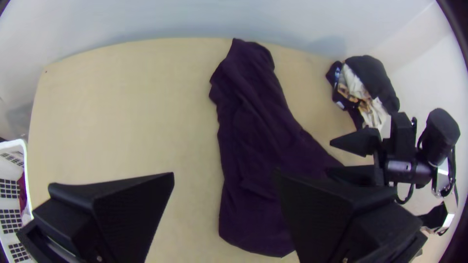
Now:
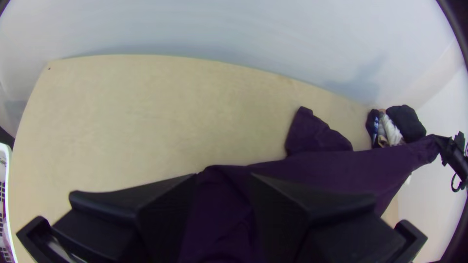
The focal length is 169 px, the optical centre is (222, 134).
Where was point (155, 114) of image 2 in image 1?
[127, 85]
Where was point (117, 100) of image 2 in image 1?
[102, 80]
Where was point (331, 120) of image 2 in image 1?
[279, 71]
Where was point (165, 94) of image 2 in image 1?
[133, 70]
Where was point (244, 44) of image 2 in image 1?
[191, 21]
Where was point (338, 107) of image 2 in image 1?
[289, 60]
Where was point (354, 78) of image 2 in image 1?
[310, 33]
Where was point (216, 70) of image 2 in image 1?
[170, 45]
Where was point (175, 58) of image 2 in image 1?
[139, 43]
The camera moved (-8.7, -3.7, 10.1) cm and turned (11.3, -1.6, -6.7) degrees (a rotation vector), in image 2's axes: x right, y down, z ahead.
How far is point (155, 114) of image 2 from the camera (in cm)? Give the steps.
Same point in image 1: (127, 85)
Lens distortion: too large to triangulate
Estimated depth ≈ 24.1 cm
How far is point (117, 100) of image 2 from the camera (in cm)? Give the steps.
Same point in image 1: (102, 80)
Lens distortion: too large to triangulate
Estimated depth ≈ 23.2 cm
